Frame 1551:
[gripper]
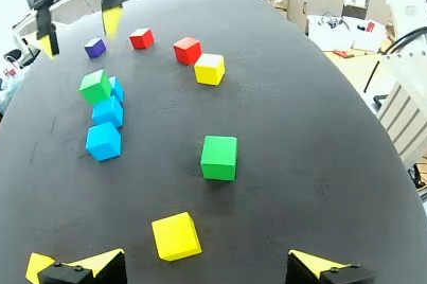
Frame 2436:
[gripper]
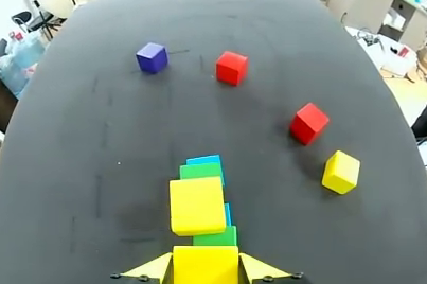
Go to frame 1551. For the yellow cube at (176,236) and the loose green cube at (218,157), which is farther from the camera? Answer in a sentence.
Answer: The loose green cube is more distant.
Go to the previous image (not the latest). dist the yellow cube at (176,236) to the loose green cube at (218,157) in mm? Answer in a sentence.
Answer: My estimate is 76 mm.
